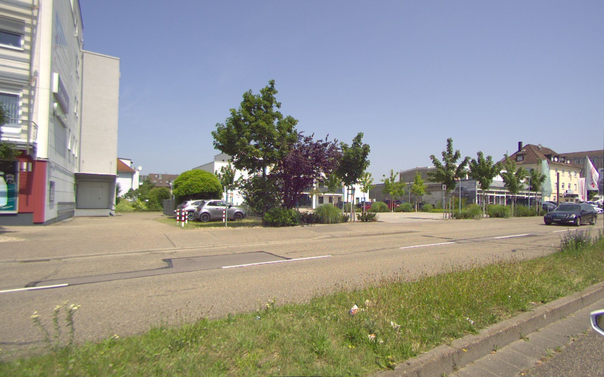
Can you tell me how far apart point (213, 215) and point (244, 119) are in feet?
28.0

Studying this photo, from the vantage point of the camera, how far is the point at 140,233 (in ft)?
39.3

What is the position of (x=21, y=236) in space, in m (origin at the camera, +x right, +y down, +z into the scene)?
(-9.76, 1.53, 10.70)

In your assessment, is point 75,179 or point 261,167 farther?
point 75,179

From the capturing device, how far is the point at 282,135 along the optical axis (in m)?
15.0

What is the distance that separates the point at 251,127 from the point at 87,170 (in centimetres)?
1982

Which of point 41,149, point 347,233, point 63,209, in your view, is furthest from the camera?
point 63,209

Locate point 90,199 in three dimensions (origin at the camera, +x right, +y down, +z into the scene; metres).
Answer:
(-20.06, 0.79, 28.99)

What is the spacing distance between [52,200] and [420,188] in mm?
39796

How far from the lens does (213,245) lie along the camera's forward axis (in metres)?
10.4

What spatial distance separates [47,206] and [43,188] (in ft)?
6.32

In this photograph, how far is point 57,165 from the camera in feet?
62.5

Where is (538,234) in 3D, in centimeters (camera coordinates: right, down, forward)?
(1093, 195, 1448)

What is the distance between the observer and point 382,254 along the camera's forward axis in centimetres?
879

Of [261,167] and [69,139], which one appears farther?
[69,139]

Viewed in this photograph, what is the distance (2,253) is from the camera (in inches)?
322

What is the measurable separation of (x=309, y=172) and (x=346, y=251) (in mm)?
6642

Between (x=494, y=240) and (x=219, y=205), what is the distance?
16326 millimetres

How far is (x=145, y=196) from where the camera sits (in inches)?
2034

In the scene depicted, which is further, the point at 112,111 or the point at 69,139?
the point at 112,111

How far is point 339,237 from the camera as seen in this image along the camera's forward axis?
12635 mm

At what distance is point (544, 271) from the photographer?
5589mm

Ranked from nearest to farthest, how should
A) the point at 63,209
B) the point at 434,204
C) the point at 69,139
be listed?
the point at 63,209 < the point at 69,139 < the point at 434,204
